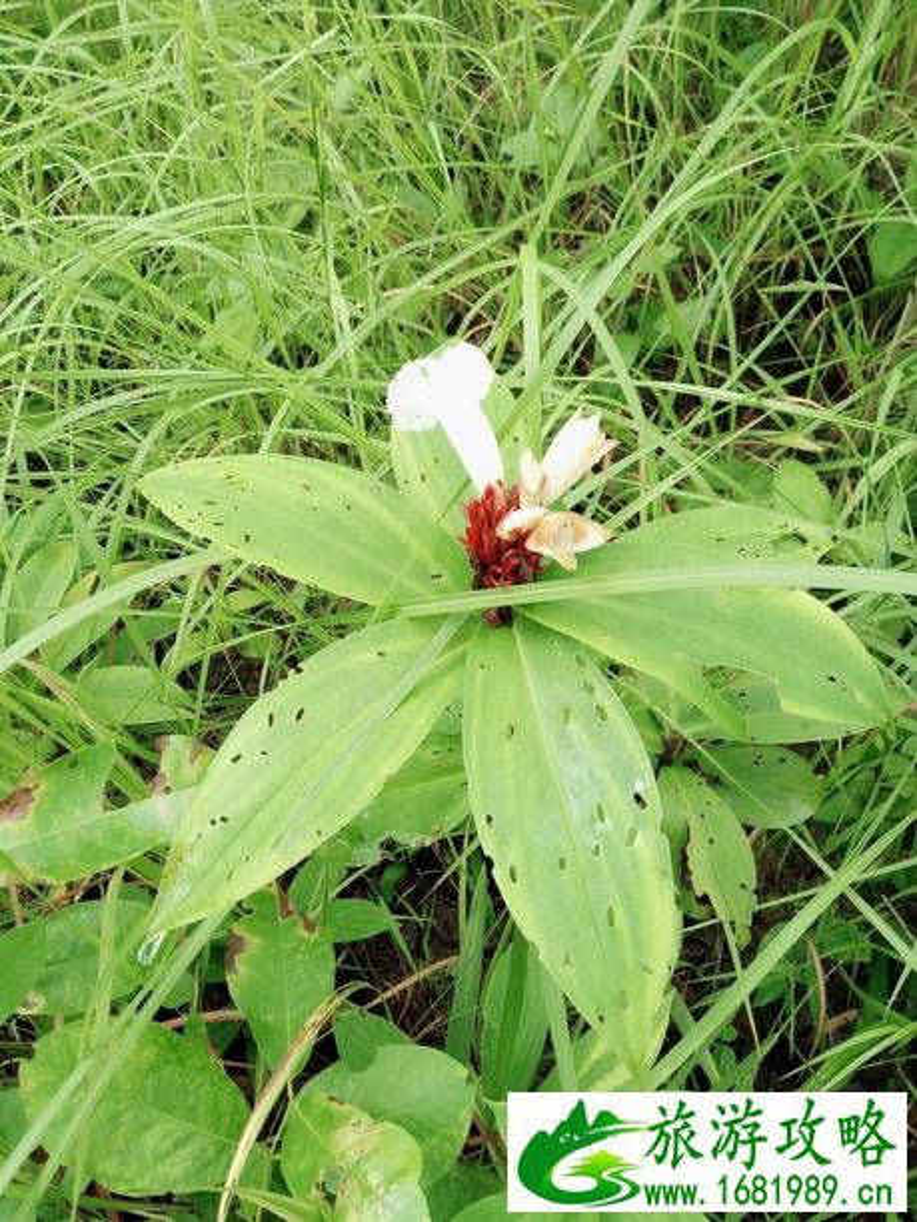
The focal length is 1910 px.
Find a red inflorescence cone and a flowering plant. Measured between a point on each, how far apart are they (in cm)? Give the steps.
Red inflorescence cone: pixel (494, 548), depth ≈ 81.0 cm
Flowering plant: pixel (514, 679), depth ≈ 77.5 cm
Difference across the image ≈ 5.5 cm
Depth difference = 81.0 − 77.5 = 3.5 cm
Total distance = √(difference across the image² + depth difference²) = √(5.5² + 3.5²) = 6.5 cm
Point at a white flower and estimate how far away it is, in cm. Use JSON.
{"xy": [552, 488], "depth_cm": 80.9}
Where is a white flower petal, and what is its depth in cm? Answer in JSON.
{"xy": [450, 406], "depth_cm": 81.6}
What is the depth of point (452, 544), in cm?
82.8
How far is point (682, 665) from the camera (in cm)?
76.5
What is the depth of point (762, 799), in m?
0.98
